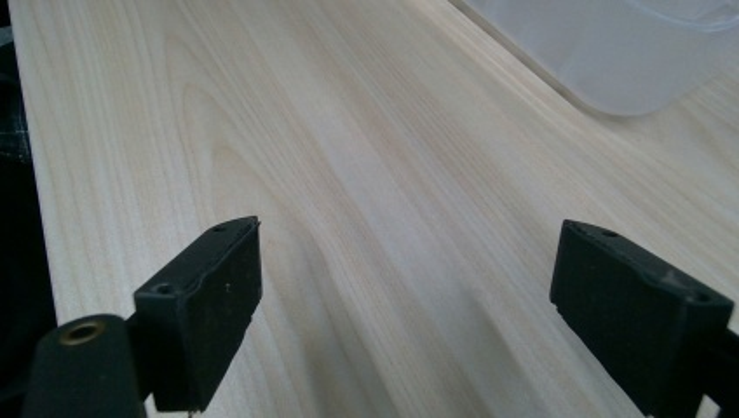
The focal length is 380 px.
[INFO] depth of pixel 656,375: 62 mm
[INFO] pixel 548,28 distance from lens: 156 mm
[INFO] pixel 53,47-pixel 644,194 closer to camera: pixel 644,194
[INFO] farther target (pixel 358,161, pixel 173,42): pixel 173,42
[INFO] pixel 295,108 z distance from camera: 169 mm
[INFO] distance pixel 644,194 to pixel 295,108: 146 mm
